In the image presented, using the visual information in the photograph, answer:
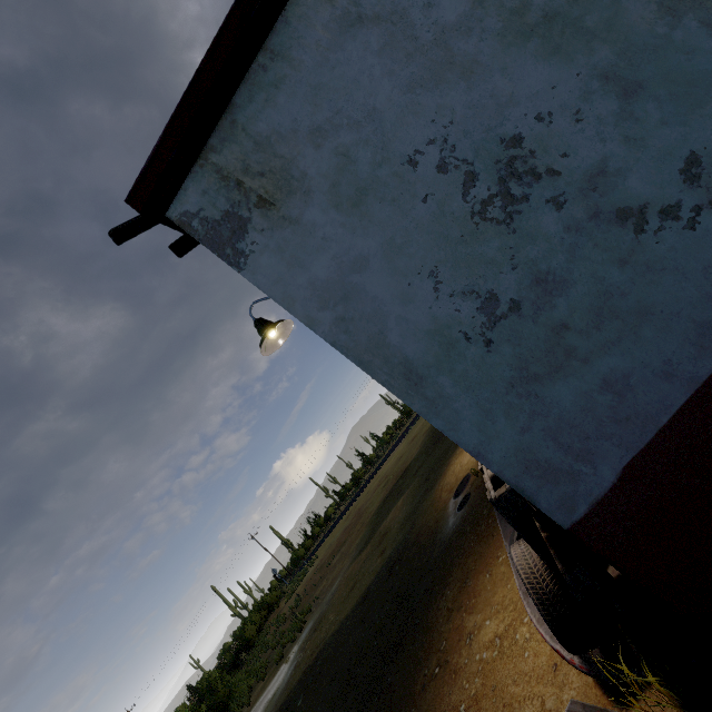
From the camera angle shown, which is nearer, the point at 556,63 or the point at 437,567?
the point at 556,63

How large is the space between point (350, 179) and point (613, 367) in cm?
179

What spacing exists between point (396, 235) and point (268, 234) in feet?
2.73

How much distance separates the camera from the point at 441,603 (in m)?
4.86

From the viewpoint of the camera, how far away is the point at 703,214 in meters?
1.73

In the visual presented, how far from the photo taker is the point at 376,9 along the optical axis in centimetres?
210

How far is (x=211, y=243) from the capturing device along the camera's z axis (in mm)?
2400

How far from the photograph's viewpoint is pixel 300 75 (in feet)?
7.30

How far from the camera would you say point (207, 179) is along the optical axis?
2.40 meters

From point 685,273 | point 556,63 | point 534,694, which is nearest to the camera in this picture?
point 685,273

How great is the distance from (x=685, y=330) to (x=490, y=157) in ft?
4.37

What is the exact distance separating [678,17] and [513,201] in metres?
1.11

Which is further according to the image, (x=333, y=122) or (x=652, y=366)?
(x=333, y=122)

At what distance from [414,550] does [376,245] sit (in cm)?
786

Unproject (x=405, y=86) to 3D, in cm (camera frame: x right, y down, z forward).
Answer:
(29, -157, 207)

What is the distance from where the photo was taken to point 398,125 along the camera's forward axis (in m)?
2.08

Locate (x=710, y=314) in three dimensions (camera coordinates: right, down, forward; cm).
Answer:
(172, -20, 173)

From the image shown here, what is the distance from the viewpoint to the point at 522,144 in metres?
1.92

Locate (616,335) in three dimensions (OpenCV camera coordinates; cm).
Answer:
(134, -11, 183)

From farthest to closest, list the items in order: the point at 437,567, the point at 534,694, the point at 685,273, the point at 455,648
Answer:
the point at 437,567 > the point at 455,648 > the point at 534,694 > the point at 685,273

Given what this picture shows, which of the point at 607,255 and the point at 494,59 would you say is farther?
the point at 494,59

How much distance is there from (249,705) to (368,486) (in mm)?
19046

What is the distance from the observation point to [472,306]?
1998mm
